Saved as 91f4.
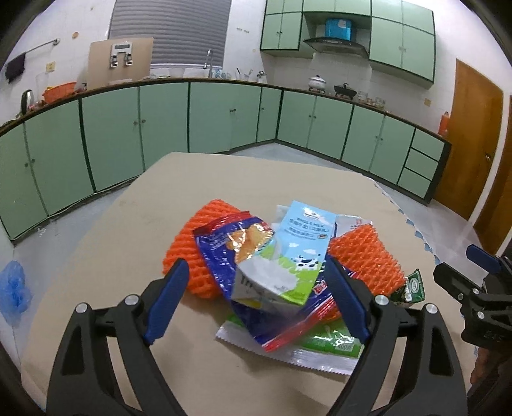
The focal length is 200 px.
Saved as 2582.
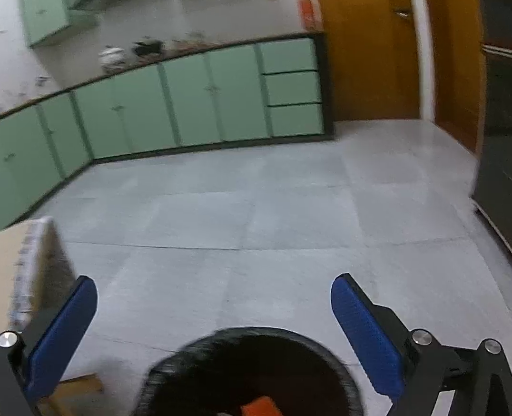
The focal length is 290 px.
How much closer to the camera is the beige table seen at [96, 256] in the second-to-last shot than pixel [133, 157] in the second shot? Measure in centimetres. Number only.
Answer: 216.9
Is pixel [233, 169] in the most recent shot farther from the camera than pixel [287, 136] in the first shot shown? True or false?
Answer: False.
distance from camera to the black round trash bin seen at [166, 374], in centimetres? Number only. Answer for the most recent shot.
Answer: 40.5
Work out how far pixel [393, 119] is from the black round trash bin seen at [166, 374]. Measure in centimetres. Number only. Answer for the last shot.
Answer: 271.0
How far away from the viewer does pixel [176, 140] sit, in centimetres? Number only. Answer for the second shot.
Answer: 222.0
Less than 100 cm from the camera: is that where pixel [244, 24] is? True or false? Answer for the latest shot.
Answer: False.
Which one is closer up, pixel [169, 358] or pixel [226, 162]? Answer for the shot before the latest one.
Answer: pixel [169, 358]
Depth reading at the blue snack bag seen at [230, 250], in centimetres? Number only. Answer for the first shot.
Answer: 16.6
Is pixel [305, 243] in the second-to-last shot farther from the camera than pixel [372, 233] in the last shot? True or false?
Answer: False.
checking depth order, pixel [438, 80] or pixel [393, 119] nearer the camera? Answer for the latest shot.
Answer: pixel [438, 80]
